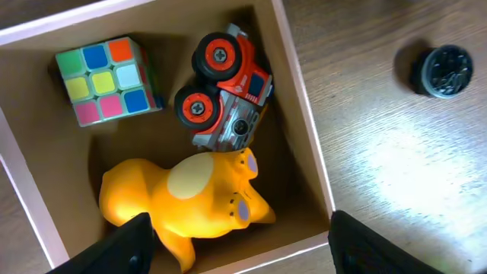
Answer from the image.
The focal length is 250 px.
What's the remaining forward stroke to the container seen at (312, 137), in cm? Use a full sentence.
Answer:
Along where the gripper points, the separation between its tips and the container seen at (312, 137) is 7.6 cm.
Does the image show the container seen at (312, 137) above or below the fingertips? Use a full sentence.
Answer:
The container seen at (312, 137) appears above the fingertips in the image.
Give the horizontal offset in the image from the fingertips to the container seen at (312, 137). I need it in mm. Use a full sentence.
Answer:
Measured left/right from the fingertips, the container seen at (312, 137) sits 45 mm right.
